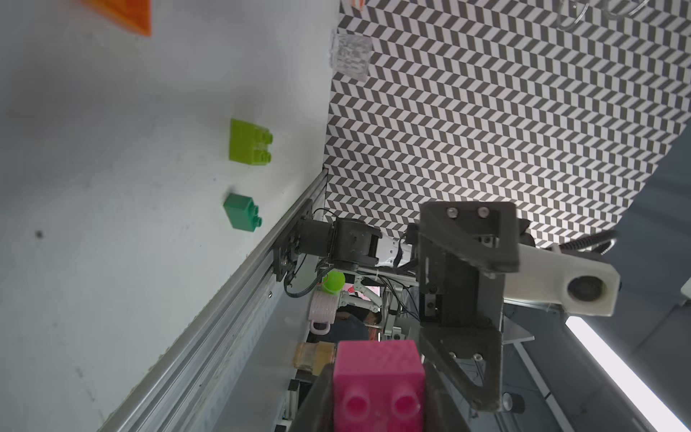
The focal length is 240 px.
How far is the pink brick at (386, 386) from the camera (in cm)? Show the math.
Physical size: about 2.8 cm
Edge pixels: (333, 386), (424, 386)
Size in the image = 424 - 333 = 91 px
Depth = focal length * physical size / size in the image = 240 * 2.8 / 91 = 7.4 cm
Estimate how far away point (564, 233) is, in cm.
76.1
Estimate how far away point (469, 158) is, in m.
0.680
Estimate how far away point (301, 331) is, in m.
0.711
